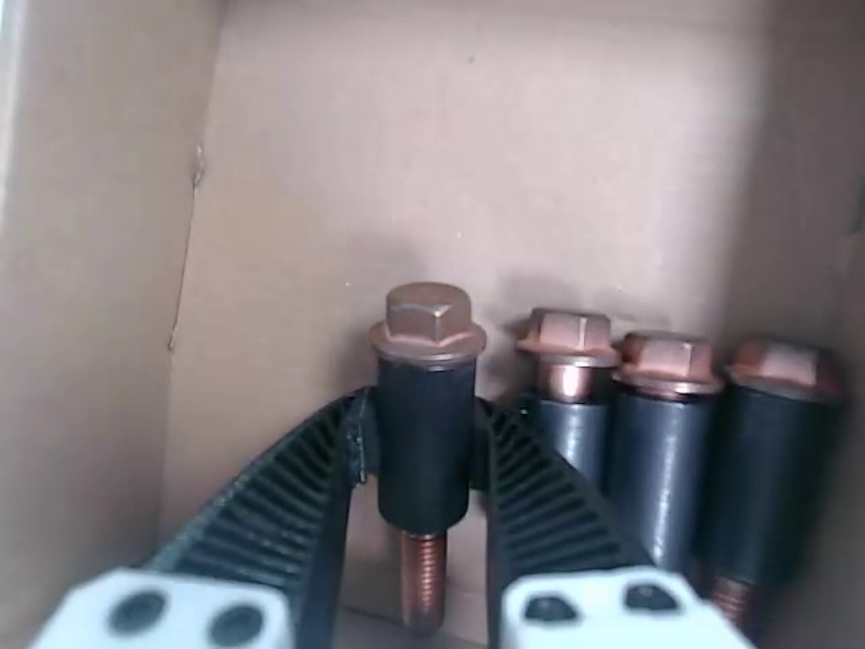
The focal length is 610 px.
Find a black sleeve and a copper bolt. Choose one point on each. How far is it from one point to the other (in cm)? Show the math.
Black sleeve: at (423, 467), depth ≈ 12.1 cm
Copper bolt: at (426, 321), depth ≈ 11.3 cm
Offset in the image plane ≈ 2.9 cm
Depth offset = 12.1 − 11.3 = 0.8 cm
Straight-line distance = √(offset in the image plane² + depth offset²) = √(2.9² + 0.8²) = 3.0 cm
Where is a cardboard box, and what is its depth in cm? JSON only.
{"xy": [110, 271], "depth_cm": 13.1}
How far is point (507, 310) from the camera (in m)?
0.138
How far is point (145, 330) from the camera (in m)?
0.145
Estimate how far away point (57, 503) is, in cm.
12.7
